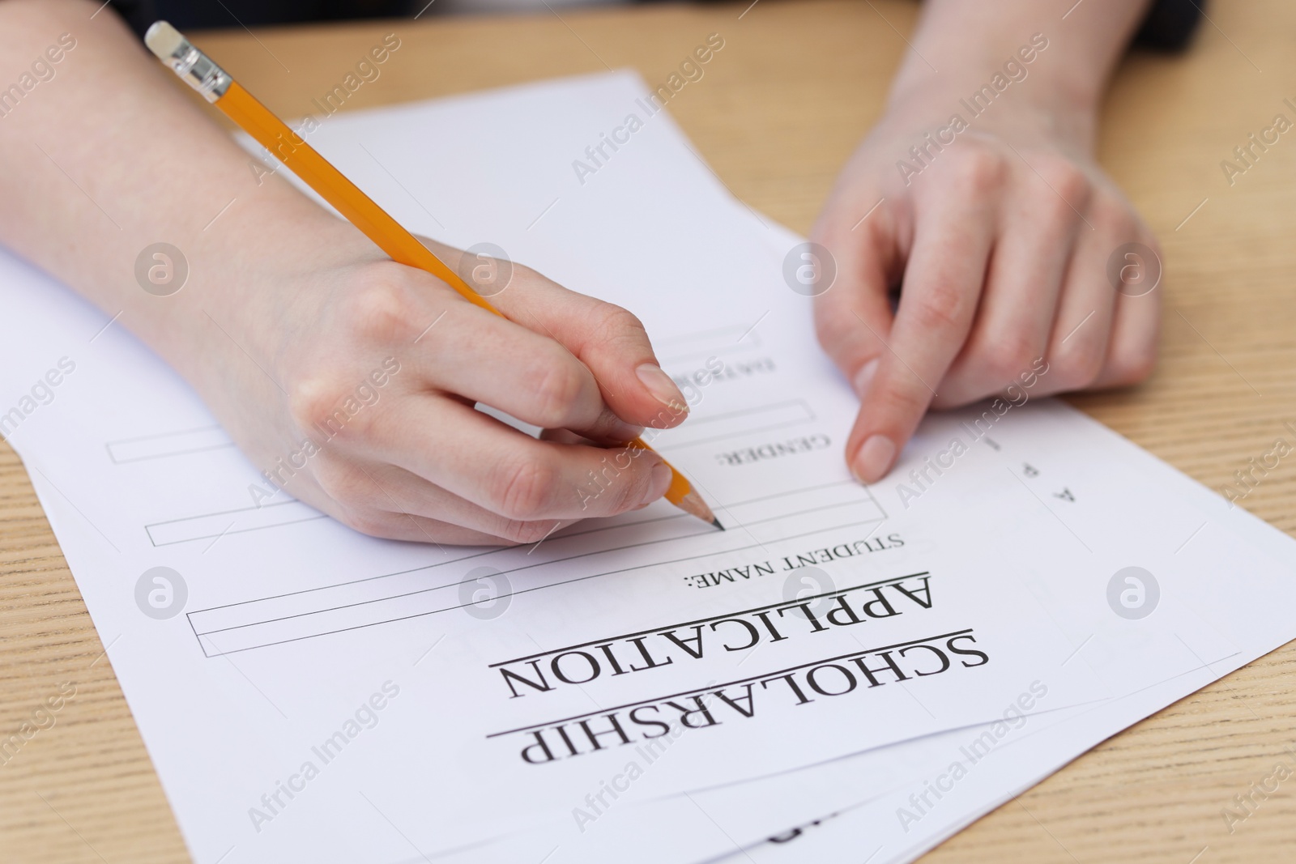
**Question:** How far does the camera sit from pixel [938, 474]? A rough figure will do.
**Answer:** 42cm

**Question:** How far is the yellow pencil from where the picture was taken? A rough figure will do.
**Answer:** 35cm

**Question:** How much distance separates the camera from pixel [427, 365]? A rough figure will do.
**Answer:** 36cm

